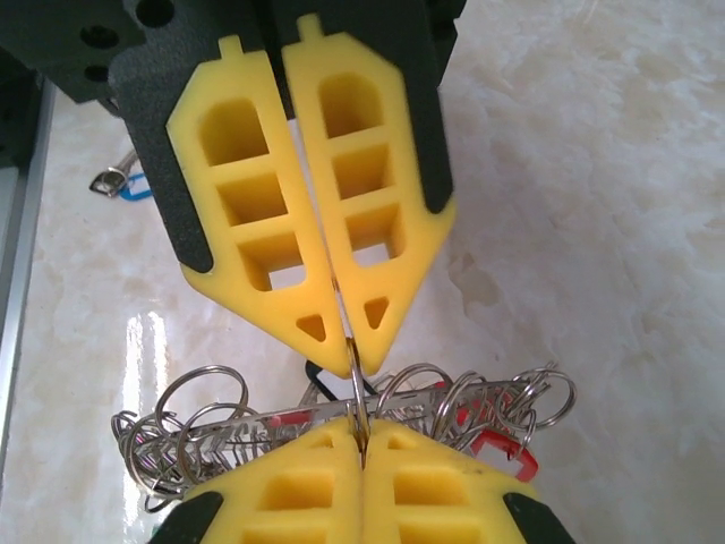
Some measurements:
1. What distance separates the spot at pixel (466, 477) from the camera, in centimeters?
6.8 centimeters
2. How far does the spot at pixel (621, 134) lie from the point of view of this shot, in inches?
13.6 inches
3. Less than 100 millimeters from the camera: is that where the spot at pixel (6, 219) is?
no
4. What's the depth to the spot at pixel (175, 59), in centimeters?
7.3 centimeters
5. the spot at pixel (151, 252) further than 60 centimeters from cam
no
